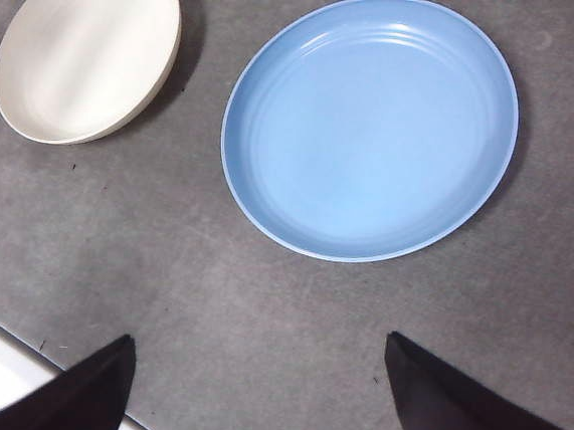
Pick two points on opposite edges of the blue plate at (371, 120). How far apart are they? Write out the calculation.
Real span ≈ 19.9 cm
Opposite edges: (222, 130), (516, 130)
Apparent span = 516 − 222 = 294 px
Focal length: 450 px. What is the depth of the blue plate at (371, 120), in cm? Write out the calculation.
Distance from the camera = focal length × real span / apparent span = 450 × 19.9 / 294 = 30.5 cm
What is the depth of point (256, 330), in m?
0.323
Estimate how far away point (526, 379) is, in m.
0.267
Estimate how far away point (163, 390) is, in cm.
33.2
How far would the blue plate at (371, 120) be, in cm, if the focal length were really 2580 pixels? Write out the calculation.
Distance from the camera = focal length × real span / apparent span = 2580 × 19.9 / 294 = 174.6 cm
